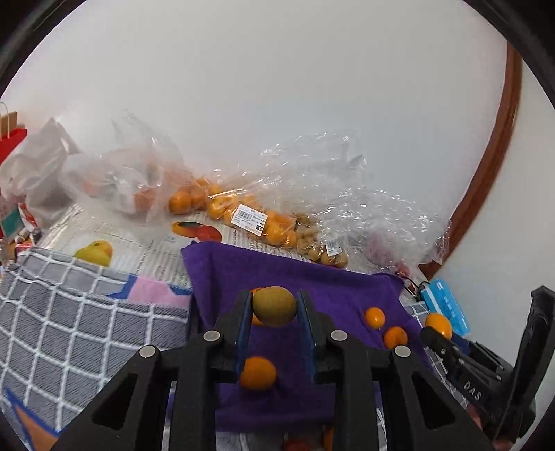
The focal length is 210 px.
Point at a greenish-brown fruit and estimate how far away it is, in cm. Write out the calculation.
Location: (274, 305)
Endpoints: (272, 286), (277, 327)
Size in pixels = √((277 − 272)² + (327 − 286)²) = 41 px
Actual size ≈ 2.3 cm
Depth = focal length × actual size ÷ size in pixels = 210 × 2.3 ÷ 41 = 11.8 cm
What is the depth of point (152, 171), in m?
0.21
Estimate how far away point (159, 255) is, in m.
0.25
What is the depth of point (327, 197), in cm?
38.6
